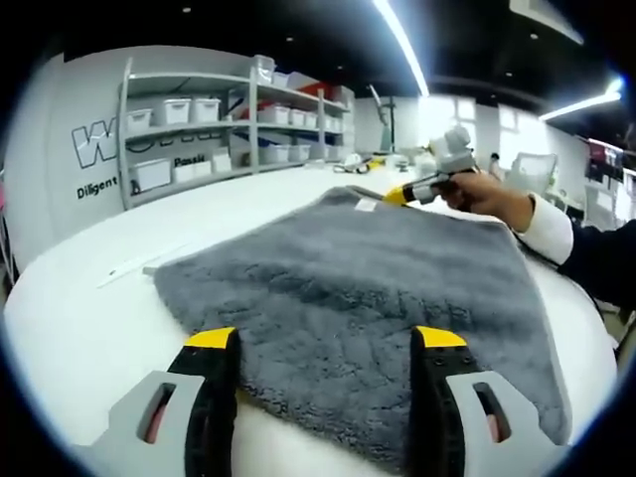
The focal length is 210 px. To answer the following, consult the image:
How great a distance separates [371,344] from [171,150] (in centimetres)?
265.5

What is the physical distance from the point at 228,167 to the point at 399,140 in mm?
4295

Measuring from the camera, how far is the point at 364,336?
0.115 metres

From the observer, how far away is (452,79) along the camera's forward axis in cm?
300.9

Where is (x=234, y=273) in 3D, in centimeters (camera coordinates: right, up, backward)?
(-7.4, -2.9, -16.7)

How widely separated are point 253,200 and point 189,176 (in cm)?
189.7

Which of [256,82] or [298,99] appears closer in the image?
[256,82]

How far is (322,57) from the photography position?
2.802 m

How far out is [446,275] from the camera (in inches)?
6.22

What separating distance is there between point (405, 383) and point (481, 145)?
580.3 centimetres

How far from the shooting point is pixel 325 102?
10.388 ft

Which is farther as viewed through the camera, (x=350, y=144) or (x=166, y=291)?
(x=350, y=144)

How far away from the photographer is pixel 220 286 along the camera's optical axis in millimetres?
153

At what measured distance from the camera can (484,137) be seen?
3.596 metres

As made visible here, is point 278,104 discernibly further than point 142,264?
Yes

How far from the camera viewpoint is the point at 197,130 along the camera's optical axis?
1771 mm

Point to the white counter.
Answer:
(89, 318)

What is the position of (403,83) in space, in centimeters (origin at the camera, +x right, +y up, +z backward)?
(196.6, 373.2, -379.7)
